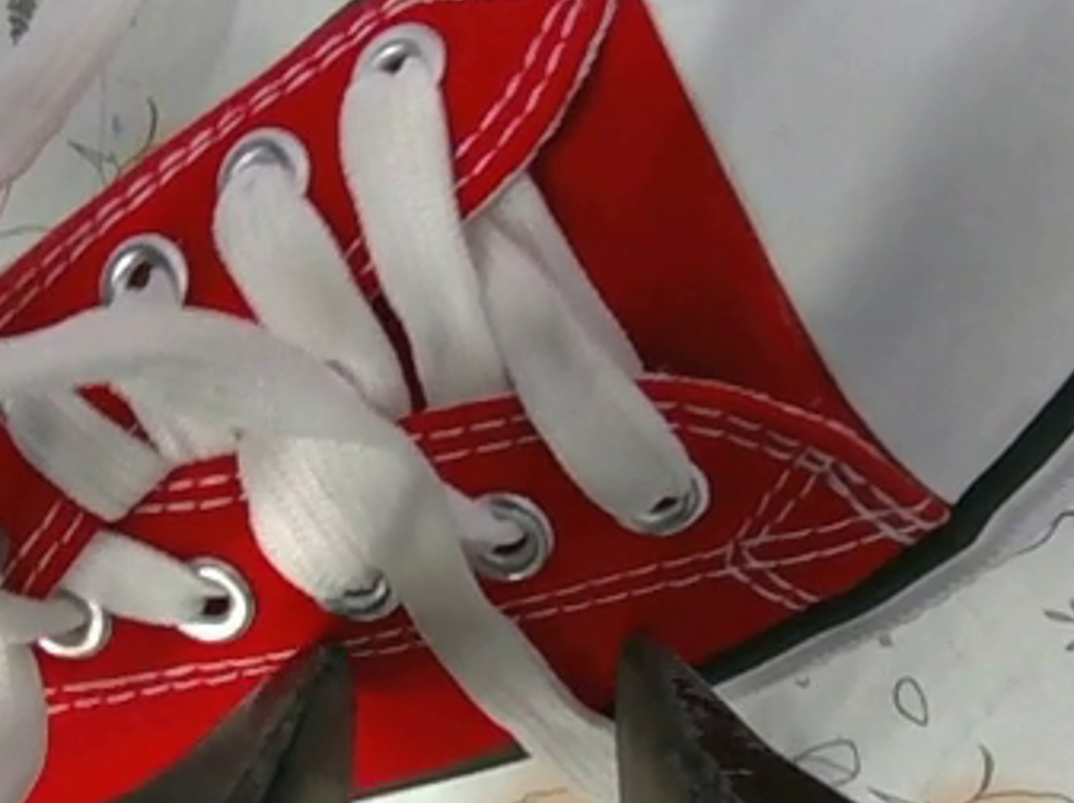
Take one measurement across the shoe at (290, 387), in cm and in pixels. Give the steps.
Real size ≈ 7.4 cm
Opposite edges: (150, 154), (510, 752)
Size in the image = √((510 - 150)² + (752 - 154)²) = 698 px
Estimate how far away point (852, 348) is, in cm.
12.6
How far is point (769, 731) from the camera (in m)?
0.178
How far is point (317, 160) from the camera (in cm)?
13.1
